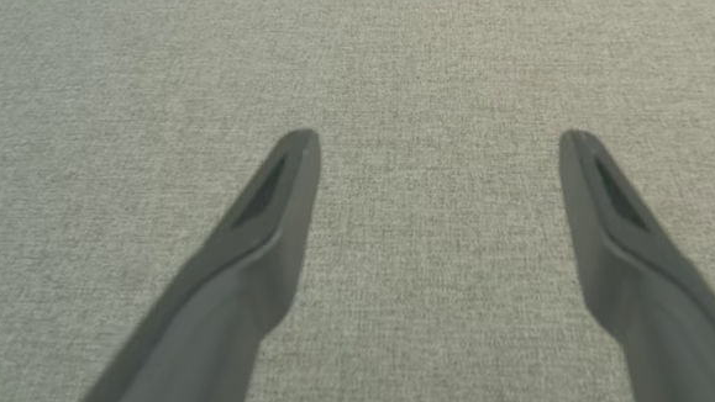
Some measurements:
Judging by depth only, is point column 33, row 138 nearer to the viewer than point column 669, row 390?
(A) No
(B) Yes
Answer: A
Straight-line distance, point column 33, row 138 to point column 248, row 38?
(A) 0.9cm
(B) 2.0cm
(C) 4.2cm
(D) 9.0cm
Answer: D
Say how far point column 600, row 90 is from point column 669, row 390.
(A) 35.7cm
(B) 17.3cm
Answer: B
